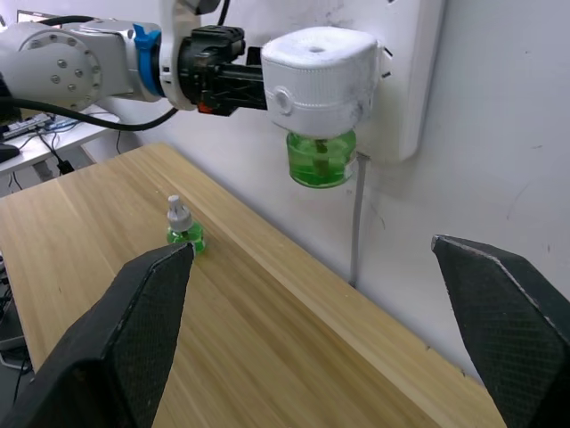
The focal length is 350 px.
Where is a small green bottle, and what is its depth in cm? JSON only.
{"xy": [184, 229], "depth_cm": 41.1}
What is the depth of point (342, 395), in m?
0.279
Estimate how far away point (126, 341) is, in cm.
6.2
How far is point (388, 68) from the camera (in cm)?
21.7
